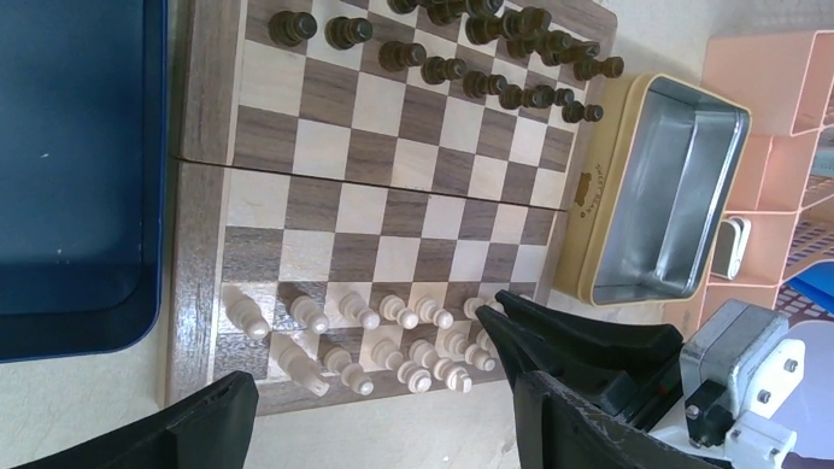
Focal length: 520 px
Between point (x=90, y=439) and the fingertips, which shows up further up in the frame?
The fingertips
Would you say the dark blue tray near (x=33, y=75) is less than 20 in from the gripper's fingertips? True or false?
True
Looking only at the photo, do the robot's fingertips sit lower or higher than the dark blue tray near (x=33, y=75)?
Lower
